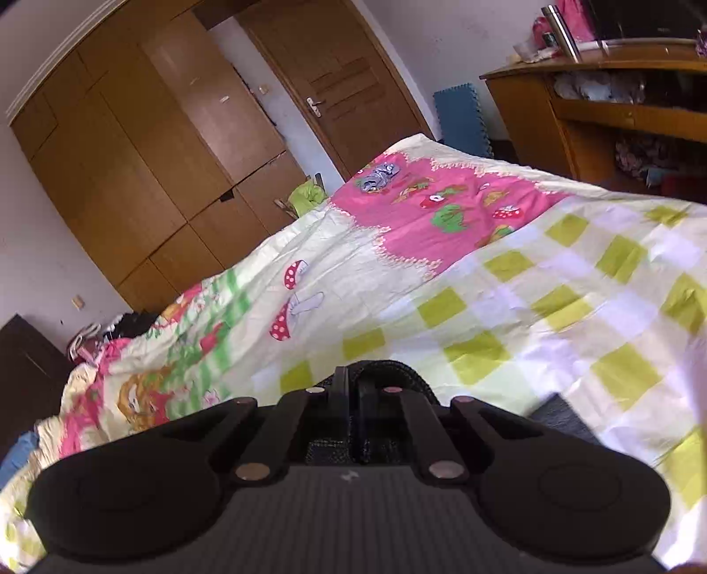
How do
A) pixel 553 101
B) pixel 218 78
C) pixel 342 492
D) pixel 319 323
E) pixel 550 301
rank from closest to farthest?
pixel 342 492, pixel 550 301, pixel 319 323, pixel 553 101, pixel 218 78

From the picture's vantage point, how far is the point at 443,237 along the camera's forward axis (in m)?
0.53

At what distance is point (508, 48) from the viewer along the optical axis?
45.20 inches

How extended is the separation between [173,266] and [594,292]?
92.14 inches

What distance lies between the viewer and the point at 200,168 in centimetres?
184.0

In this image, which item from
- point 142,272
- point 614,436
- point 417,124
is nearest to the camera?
point 614,436

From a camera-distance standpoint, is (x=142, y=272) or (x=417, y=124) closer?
(x=142, y=272)

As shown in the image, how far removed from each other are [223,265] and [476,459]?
226.4 centimetres

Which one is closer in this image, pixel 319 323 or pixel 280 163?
pixel 319 323

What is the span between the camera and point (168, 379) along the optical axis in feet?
2.22

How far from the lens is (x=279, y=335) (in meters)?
0.56

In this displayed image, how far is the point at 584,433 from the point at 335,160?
2580 millimetres

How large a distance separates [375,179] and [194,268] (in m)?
1.63

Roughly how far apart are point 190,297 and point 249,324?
19.96 inches

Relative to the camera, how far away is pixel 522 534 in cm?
3.7

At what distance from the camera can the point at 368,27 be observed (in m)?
1.99

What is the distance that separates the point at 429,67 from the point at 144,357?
2455 millimetres

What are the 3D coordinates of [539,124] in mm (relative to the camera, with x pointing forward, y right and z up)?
(910, 669, 613)

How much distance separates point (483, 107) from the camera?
1715 millimetres

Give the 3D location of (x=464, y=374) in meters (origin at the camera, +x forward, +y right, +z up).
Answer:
(0.290, 0.107, -0.072)

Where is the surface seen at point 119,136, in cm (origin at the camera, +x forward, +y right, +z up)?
(160.1, -153.5, 107.0)

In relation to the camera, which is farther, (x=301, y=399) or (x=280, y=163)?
(x=280, y=163)

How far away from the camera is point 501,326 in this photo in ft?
1.03
